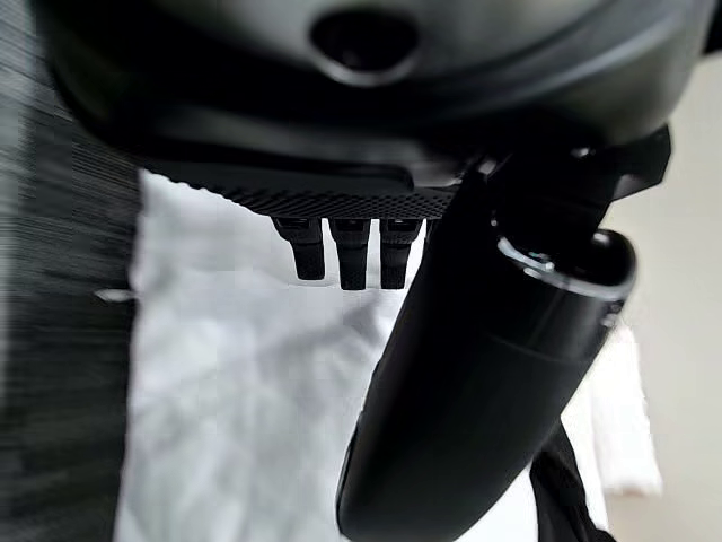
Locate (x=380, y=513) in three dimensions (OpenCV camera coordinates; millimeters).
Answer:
(1, 55, 83)

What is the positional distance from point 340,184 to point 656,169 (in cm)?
5.9

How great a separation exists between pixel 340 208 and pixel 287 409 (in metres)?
0.167

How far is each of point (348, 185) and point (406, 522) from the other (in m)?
0.078

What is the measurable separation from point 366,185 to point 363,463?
6.4 centimetres

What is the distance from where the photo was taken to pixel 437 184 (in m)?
0.067

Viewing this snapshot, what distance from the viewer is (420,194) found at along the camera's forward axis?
78 mm

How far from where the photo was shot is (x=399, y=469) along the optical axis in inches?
2.95

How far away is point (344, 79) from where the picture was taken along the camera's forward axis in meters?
0.048

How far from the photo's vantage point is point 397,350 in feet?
0.243

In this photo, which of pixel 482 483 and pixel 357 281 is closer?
pixel 482 483

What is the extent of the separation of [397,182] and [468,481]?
2.48 inches

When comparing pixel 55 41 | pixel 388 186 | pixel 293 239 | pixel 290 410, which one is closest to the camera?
pixel 55 41

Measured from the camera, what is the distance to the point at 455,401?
65 millimetres

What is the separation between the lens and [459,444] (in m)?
0.068

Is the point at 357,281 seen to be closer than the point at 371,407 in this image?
No

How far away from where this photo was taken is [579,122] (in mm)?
51

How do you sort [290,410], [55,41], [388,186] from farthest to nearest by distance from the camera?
[290,410] → [388,186] → [55,41]

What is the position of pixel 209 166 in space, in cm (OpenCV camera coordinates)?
(-3.0, -2.1, 6.0)

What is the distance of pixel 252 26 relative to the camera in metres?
0.042

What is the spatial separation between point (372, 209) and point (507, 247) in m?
0.044

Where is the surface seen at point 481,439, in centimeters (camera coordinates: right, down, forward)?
(2.0, 3.0, 6.6)

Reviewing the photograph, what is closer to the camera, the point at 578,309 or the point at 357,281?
the point at 578,309
